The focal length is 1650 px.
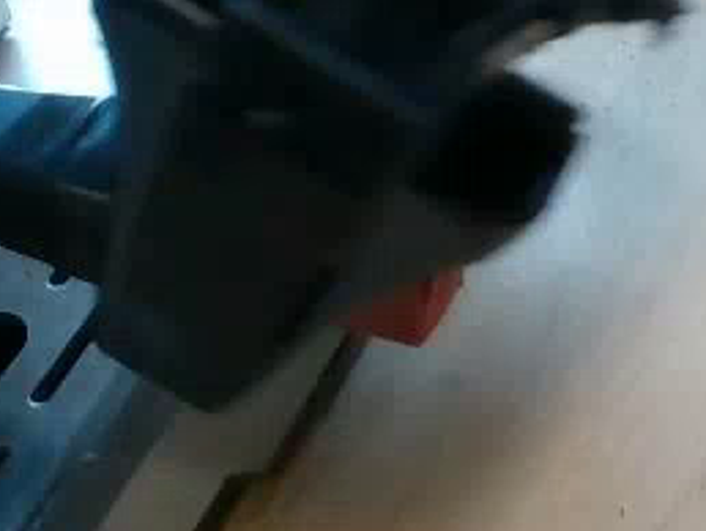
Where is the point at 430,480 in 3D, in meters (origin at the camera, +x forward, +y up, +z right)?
(0.409, -0.053, 0.019)

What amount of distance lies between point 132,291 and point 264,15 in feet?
0.272

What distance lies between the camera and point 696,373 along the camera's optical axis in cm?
42.1

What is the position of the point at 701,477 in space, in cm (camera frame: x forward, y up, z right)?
(39.7, -5.1, 8.4)

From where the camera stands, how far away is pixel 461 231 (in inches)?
9.06

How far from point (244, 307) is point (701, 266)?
0.229 metres

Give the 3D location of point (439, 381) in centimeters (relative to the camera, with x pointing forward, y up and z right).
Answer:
(43.2, -3.0, 2.3)

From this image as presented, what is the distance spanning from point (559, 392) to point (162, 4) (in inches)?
9.42

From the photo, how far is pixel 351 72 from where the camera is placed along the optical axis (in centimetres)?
19.0

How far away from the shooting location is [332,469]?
41.6 cm

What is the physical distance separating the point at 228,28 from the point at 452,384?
24.8 centimetres

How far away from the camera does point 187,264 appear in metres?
0.244

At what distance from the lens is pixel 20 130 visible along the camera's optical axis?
0.883 feet

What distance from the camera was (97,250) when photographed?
26.1 cm

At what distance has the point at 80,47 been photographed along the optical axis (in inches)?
21.97

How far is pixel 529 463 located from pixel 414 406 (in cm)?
3.6

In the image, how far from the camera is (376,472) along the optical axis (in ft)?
1.355

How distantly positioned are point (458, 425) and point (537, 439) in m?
0.021
